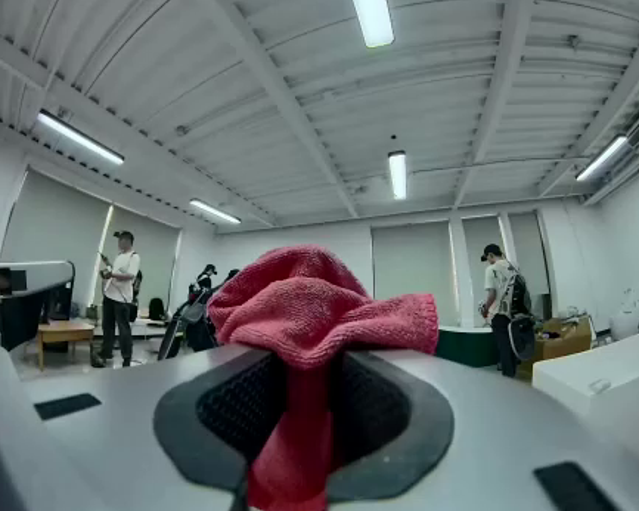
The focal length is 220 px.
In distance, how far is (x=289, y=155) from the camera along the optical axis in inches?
102.57

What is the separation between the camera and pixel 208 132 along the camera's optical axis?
2.098 meters

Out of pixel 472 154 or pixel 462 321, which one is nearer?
pixel 472 154

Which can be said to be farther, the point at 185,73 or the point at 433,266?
the point at 433,266

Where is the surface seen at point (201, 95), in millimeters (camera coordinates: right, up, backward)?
(-1091, 1451, -1578)

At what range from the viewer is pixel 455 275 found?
369.2 cm

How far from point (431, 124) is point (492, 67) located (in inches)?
33.54

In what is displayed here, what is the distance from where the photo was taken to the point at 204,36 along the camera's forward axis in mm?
1030

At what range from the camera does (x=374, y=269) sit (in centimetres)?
421.5

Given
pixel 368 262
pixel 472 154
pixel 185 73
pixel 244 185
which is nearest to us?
pixel 185 73

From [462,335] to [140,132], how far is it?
4.986 meters

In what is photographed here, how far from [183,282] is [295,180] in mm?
3556

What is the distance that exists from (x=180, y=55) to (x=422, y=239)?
14.401 ft

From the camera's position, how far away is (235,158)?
8.664ft

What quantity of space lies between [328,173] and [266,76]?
151.5 centimetres

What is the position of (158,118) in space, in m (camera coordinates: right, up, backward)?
(-1.736, 1.425, -1.786)

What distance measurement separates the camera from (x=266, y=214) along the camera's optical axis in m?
4.550

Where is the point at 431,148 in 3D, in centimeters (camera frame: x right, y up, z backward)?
(140.5, 128.7, -240.2)

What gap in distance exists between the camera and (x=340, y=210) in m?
4.384

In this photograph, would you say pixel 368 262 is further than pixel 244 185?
Yes

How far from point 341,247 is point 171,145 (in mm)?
3391

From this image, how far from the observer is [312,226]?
4722mm

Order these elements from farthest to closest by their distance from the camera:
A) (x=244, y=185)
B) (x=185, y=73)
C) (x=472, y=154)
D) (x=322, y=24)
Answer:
(x=244, y=185) > (x=472, y=154) > (x=185, y=73) > (x=322, y=24)
